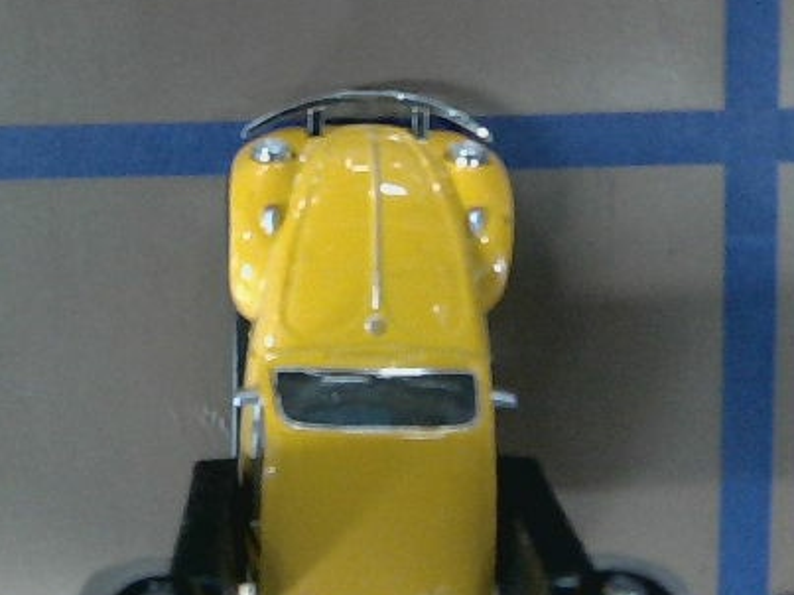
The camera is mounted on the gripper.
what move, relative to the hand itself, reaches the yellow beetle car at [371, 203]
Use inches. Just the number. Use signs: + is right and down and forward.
[-0.1, -2.2, -0.4]

